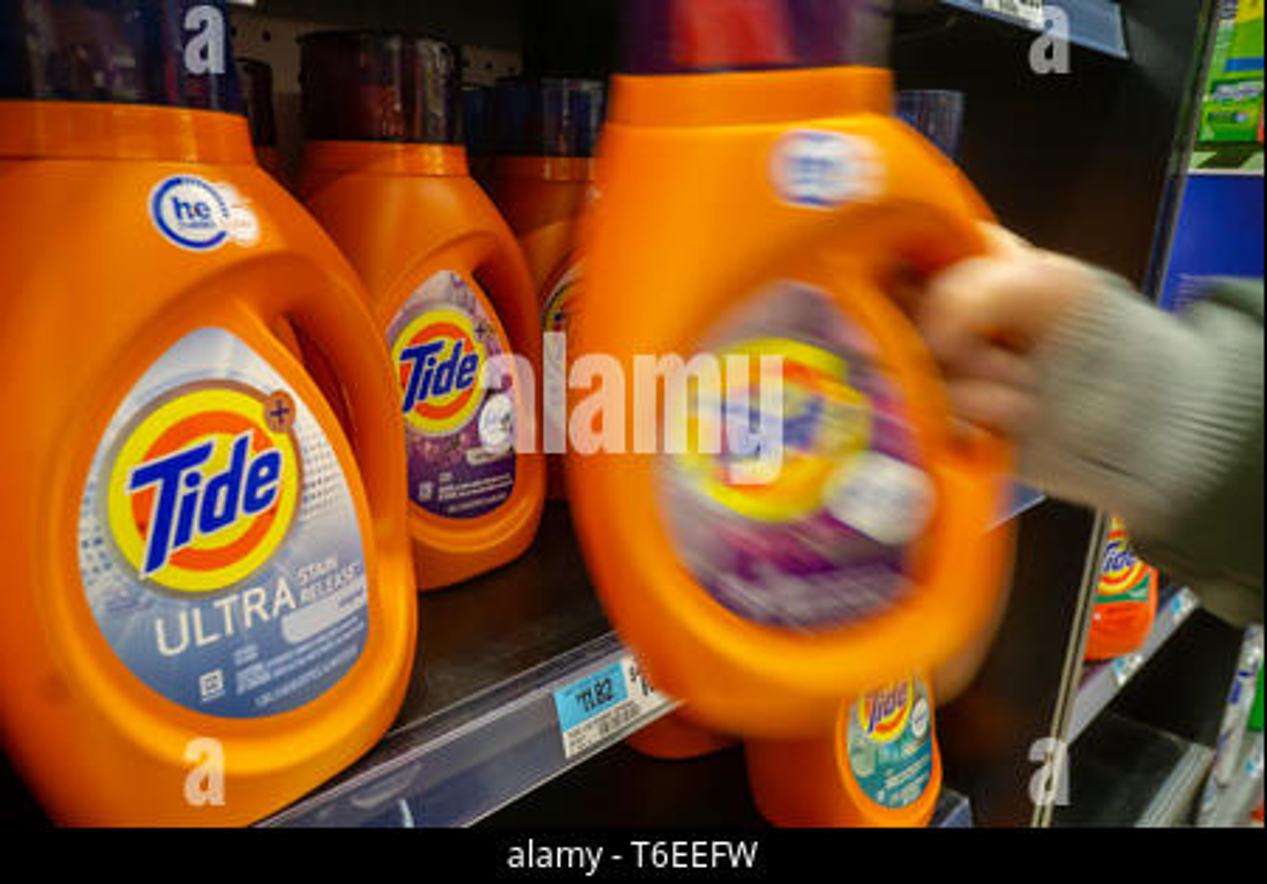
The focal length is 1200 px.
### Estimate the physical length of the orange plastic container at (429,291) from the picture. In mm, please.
248 millimeters

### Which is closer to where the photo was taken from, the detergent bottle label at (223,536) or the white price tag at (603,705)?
the detergent bottle label

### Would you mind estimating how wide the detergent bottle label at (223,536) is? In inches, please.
3.9 inches

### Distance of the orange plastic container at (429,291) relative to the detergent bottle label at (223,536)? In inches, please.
6.5 inches

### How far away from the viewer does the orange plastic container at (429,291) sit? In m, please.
0.540 meters

